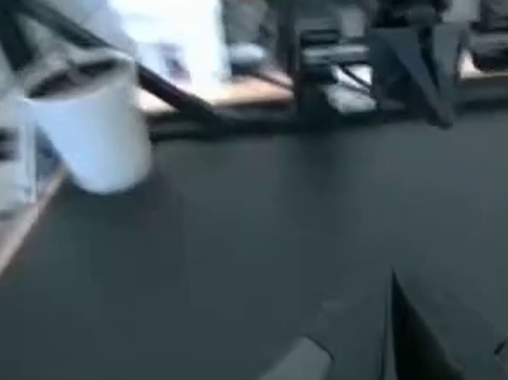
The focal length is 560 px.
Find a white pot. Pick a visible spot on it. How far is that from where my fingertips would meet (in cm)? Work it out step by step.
Where the fingertips would meet: at (384, 286), depth ≈ 10.9 cm
White pot: at (88, 118), depth ≈ 61.7 cm
Ahead = object depth - fingertip depth = 61.7 - 10.9 = 50.8 cm
Right of the fingertips ≈ -27.8 cm
Down from the fingertips ≈ -10.0 cm
Total distance = √(ahead² + right² + down²) = √(50.8² + (-27.8)² + (-10.0)²) = 58.8 cm
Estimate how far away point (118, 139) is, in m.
0.653
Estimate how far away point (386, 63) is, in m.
0.411
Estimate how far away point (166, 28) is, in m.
2.338
